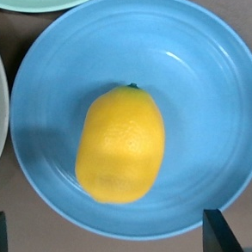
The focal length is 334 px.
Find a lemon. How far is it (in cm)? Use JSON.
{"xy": [120, 145], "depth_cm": 21.6}
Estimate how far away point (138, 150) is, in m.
0.217
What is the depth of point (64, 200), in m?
0.274
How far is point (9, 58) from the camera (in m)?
0.271
